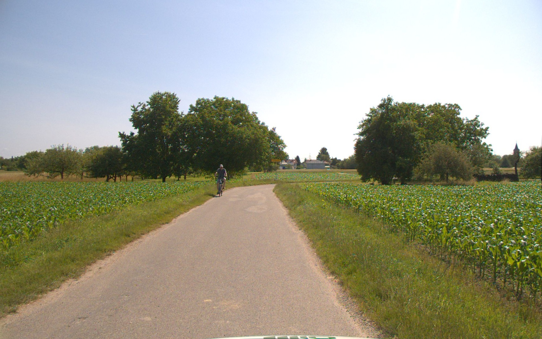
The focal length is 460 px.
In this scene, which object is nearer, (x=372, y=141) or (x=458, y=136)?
(x=372, y=141)

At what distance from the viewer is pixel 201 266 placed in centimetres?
726

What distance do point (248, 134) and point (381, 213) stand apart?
50802 millimetres

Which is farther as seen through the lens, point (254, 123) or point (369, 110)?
point (254, 123)

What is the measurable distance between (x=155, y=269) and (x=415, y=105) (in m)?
54.3

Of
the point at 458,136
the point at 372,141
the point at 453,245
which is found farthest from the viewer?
the point at 458,136

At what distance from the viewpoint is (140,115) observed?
70.0 metres

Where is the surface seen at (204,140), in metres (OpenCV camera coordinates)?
(-10.30, -3.65, 66.21)

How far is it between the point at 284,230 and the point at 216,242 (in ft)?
8.55

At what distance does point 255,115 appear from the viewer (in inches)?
2813

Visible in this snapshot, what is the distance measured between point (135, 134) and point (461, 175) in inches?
1856

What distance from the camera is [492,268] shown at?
779 cm

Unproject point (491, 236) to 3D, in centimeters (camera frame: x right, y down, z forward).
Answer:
(447, 138, 944)

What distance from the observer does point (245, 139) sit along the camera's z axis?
6446 cm

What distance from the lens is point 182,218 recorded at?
15.1 metres

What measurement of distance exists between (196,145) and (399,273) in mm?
61420

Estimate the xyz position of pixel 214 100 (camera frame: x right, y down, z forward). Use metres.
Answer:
(-9.50, -9.85, 71.49)

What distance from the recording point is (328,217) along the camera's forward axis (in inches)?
467

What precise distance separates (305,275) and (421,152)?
162 ft

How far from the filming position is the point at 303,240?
10.1 metres

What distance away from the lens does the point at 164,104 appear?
223 ft

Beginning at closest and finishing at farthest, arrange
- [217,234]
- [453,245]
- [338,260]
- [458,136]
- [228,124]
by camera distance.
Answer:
[338,260] < [453,245] < [217,234] < [228,124] < [458,136]

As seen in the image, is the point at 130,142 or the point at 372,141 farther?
the point at 130,142
